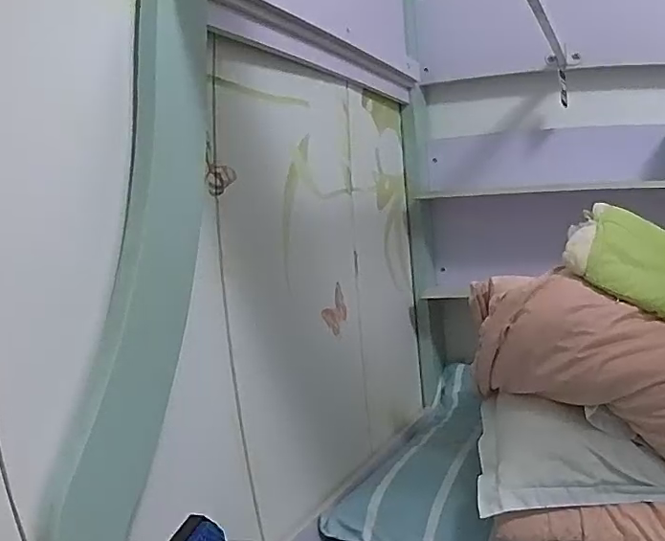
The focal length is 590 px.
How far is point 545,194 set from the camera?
1282mm

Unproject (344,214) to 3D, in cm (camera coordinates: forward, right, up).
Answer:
(112.0, 2.2, 10.6)

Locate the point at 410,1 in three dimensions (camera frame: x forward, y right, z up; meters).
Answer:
(1.377, 0.167, 0.690)

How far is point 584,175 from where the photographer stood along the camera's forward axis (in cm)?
125.0

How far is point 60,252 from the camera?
1.859 feet

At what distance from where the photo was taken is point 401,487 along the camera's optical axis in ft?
3.172

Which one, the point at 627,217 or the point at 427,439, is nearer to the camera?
the point at 627,217

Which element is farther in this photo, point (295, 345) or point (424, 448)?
point (424, 448)

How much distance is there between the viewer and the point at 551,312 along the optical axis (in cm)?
84.3

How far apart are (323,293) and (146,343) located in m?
0.464

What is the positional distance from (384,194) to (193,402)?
2.340 ft

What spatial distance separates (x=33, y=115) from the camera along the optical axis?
53.5cm

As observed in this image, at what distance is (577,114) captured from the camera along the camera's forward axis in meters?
1.260

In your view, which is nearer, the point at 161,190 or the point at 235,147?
the point at 161,190

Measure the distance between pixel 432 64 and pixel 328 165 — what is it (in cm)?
51.3

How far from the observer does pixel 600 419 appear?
0.807 m

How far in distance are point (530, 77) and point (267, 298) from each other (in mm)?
864
